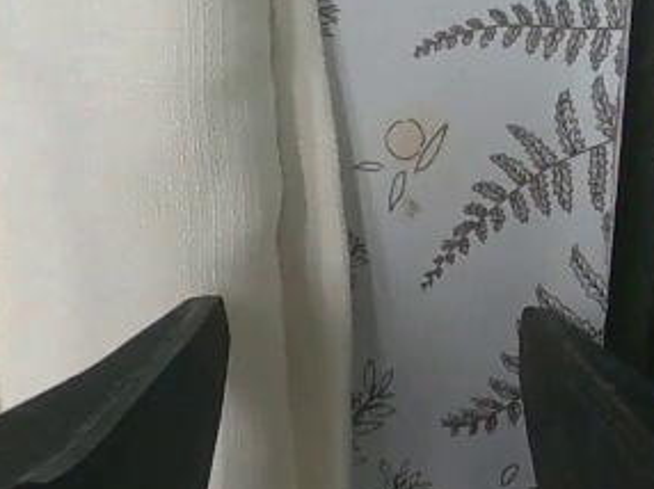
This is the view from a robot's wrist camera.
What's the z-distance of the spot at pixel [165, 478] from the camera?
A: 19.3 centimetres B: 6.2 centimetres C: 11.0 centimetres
C

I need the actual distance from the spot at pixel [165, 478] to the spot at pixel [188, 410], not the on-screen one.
1.4 centimetres.

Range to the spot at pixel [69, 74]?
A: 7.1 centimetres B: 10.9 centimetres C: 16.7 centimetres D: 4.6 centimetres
C

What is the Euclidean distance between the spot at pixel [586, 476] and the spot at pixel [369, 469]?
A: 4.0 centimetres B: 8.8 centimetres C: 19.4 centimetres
B

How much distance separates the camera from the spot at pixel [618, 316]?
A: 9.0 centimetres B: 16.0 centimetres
B

